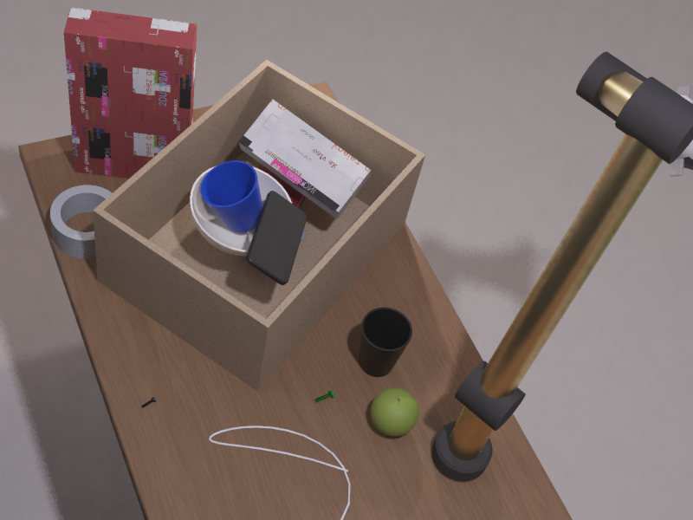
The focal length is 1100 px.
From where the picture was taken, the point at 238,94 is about 169 centimeters away.
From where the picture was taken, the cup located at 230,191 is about 164 centimeters away.
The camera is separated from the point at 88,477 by 219 centimeters.
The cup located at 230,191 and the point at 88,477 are 84 centimeters apart.
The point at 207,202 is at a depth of 157 centimeters.
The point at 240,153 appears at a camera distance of 182 centimeters.
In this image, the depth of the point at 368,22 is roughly 311 centimeters.
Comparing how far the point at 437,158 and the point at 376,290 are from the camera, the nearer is the point at 376,290.
